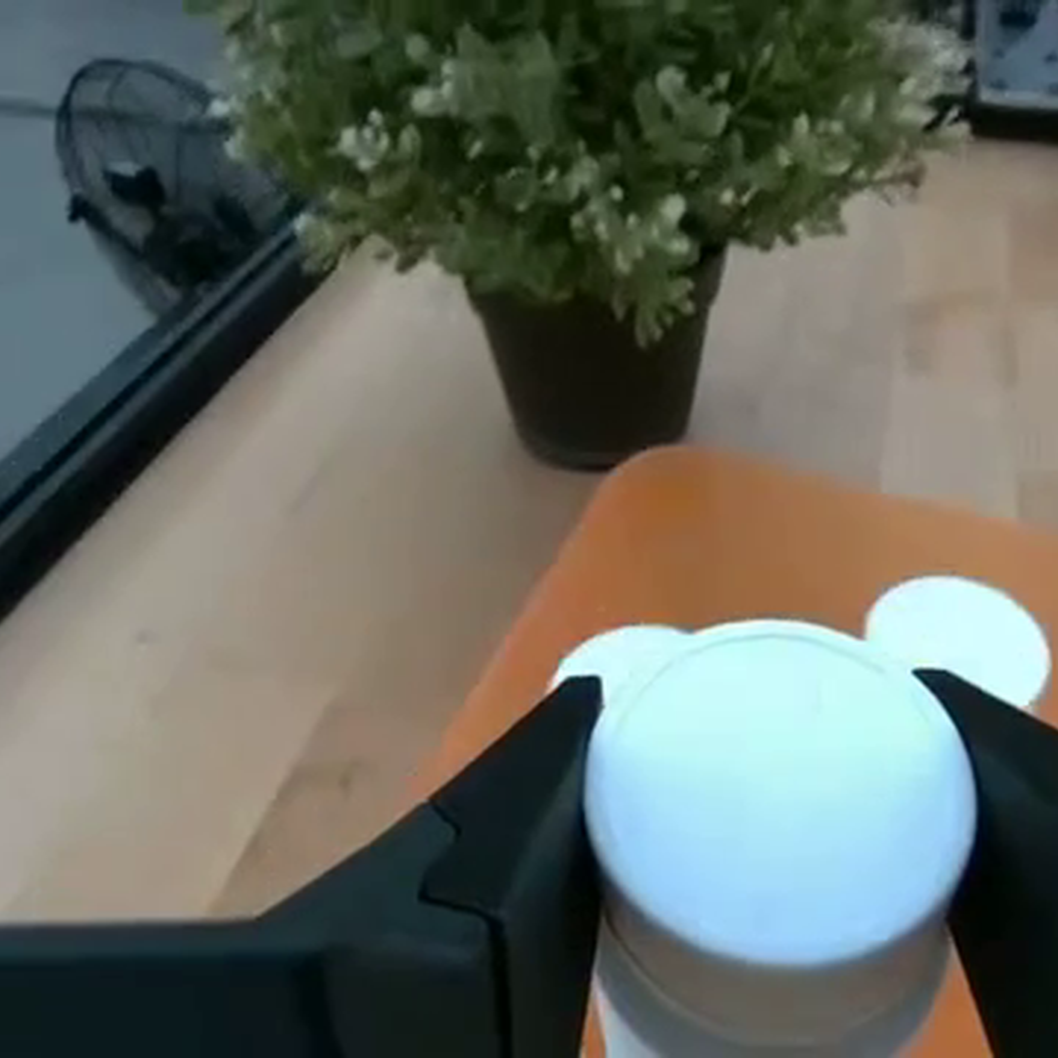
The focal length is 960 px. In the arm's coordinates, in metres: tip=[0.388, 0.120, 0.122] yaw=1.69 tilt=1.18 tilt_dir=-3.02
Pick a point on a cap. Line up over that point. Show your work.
Cap: pixel (774, 789)
Going straight down, the gripper lands at: (747, 705)
Error right in the picture ≈ 0.000 m
Error up in the picture ≈ -0.019 m
Picture right, in the arm's axes = (cos(yaw), sin(yaw)) = (cos(1.69), sin(1.69)) = (-0.119, 0.993)
Picture up, in the arm's axes = (-sin(yaw), cos(yaw)) = (-0.993, -0.119)
Move = error right · picture right + error up · picture up = 0.000 · (-0.119, 0.993) + (-0.019) · (-0.993, -0.119) = (0.019, 0.002) m
New position = tip + move = (0.388, 0.120) + (0.019, 0.002) = (0.407, 0.122) m
Distance to move = √(0.019² + 0.002²) = 0.019 m
Lined up before the move (within 0.02 m)? 0.019 < 0.02, so yes
